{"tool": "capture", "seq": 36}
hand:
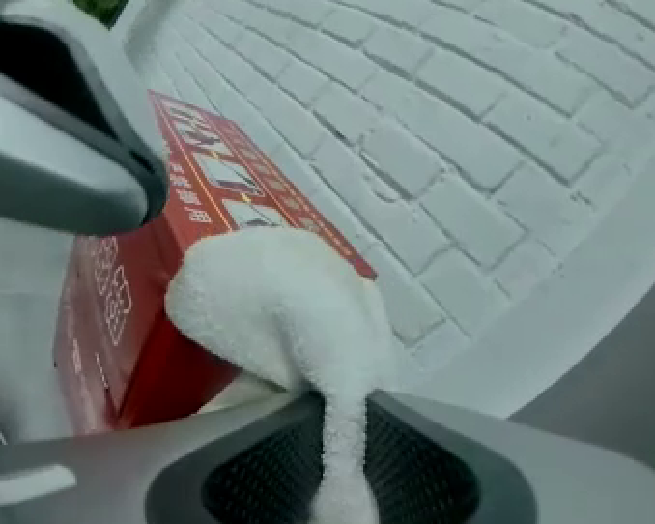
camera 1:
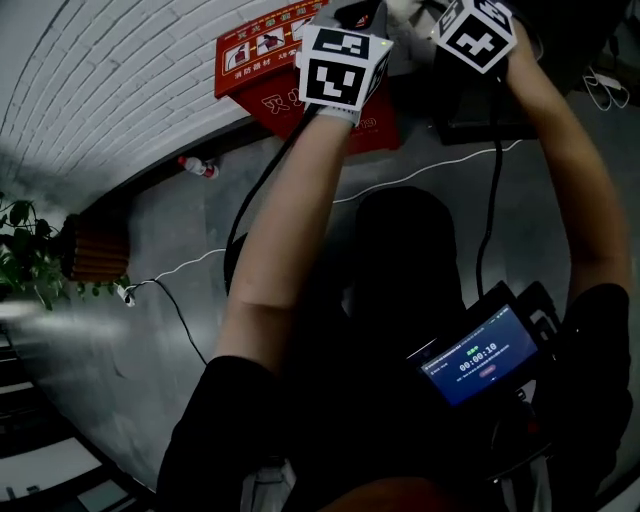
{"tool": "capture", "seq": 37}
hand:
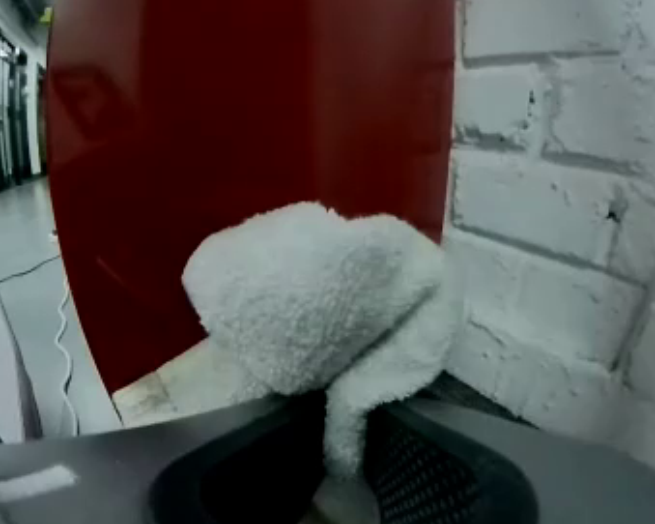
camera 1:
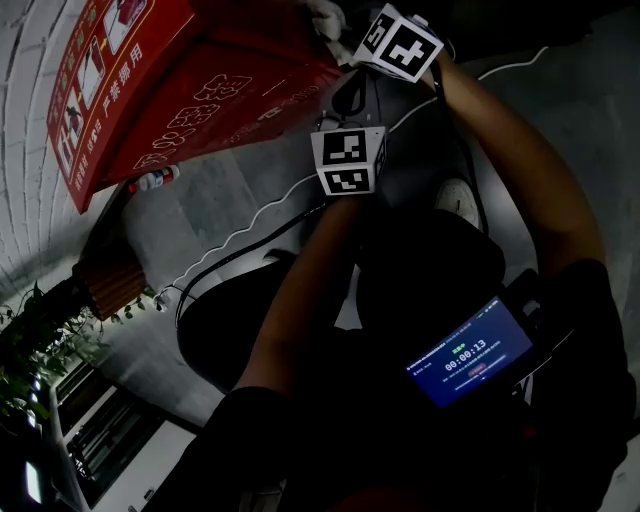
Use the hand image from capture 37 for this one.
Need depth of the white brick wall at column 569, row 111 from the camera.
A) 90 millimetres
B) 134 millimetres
B)
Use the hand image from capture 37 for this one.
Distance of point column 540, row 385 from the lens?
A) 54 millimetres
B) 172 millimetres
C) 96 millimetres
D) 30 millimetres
B)
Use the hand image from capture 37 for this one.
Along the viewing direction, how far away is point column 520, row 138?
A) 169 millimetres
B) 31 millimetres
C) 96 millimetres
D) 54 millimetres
A)
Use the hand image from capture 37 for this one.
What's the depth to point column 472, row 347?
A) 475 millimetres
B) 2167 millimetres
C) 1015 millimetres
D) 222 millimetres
D)
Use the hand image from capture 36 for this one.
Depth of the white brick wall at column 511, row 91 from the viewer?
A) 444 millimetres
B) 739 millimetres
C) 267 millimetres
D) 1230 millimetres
C)
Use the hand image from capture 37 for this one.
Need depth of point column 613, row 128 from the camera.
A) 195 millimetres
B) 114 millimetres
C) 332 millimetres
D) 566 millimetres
B)
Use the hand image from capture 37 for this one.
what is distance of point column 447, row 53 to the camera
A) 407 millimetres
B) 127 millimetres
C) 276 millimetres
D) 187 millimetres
D)
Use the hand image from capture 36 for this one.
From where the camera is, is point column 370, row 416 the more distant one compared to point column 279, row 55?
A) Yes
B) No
B)
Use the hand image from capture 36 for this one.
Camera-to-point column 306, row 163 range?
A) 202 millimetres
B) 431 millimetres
B)
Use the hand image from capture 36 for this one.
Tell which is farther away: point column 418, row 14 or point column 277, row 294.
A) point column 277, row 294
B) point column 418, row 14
B)
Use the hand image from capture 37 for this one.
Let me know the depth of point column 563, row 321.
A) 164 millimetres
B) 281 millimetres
A)
